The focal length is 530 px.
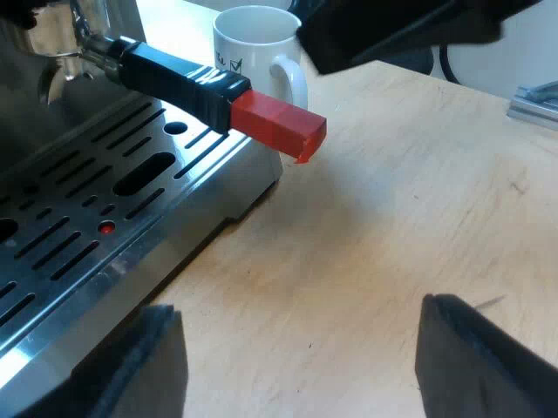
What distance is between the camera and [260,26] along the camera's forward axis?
0.518 m

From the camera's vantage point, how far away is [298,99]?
1.482ft

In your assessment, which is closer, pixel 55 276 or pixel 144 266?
pixel 55 276

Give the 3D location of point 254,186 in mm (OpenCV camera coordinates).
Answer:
(-26, -28, 419)

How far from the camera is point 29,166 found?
1.237 ft

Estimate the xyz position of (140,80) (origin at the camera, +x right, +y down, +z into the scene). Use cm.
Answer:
(-7.9, -7.7, 28.8)

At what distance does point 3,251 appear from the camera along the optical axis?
0.320 metres

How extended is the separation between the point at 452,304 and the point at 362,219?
0.332 metres

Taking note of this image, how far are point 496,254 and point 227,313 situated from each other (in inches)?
8.47

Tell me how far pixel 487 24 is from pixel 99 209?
25.9 cm

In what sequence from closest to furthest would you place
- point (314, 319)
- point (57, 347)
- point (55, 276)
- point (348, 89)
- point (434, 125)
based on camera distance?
point (57, 347)
point (55, 276)
point (314, 319)
point (434, 125)
point (348, 89)

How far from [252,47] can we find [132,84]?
0.605ft

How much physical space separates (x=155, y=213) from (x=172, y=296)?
6.2 cm

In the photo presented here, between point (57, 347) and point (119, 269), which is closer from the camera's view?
point (57, 347)

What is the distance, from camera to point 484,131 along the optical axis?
0.540 meters

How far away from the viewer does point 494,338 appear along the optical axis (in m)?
0.093

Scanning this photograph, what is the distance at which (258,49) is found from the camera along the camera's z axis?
0.454 m

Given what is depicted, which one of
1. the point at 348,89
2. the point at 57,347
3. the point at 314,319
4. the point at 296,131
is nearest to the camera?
the point at 296,131

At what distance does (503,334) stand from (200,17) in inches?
27.39

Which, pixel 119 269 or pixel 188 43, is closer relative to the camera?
pixel 119 269

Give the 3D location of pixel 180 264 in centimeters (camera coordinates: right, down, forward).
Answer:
(-7.9, 3.2, 39.4)

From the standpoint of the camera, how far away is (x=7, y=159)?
0.367m

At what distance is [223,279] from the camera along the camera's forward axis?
1.262 ft
